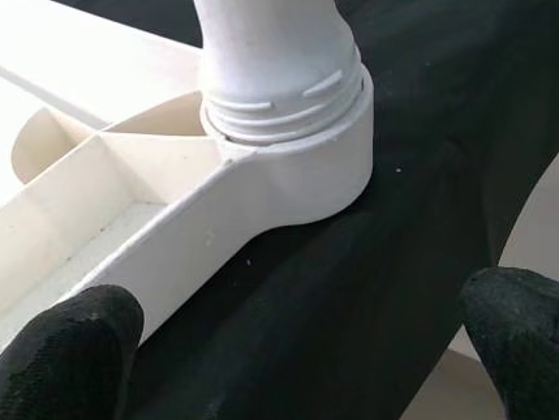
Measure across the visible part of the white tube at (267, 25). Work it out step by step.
True span ≈ 4.5 cm
Edge pixels: (204, 36), (338, 13)
Span in pixels = √((338 − 204)² + (36 − 13)²) = 136 px
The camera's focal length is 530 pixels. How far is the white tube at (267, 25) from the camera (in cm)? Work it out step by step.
Depth = focal length × true span / span in pixels = 530 × 4.5 / 136 = 17.5 cm
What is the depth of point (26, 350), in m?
0.07
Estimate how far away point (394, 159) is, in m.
0.22
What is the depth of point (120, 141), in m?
0.22
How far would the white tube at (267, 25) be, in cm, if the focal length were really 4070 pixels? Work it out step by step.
Depth = focal length × true span / span in pixels = 4070 × 4.5 / 136 = 134.7 cm
